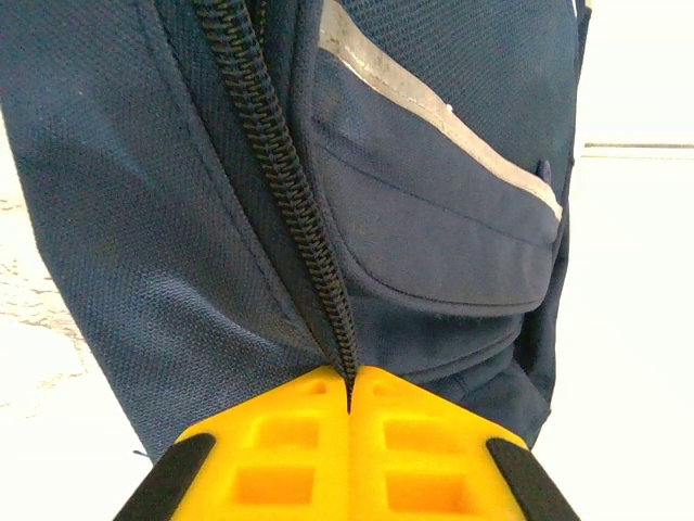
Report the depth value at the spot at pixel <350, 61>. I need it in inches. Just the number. 4
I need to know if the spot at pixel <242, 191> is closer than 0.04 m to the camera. no
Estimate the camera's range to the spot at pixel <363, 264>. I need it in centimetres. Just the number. 11
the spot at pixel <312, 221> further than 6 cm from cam yes
